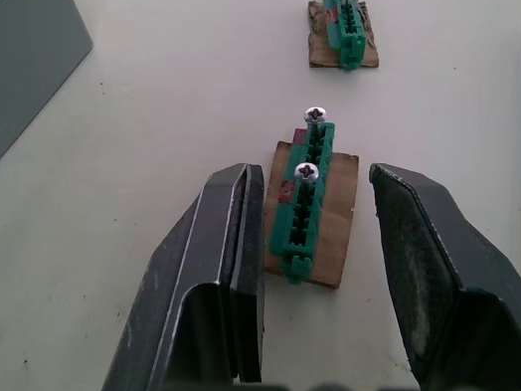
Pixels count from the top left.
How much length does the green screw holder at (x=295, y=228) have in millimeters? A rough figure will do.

44

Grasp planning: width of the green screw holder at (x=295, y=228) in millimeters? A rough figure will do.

12

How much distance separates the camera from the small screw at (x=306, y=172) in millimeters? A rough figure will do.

107

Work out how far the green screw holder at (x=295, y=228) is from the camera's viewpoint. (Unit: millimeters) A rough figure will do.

102

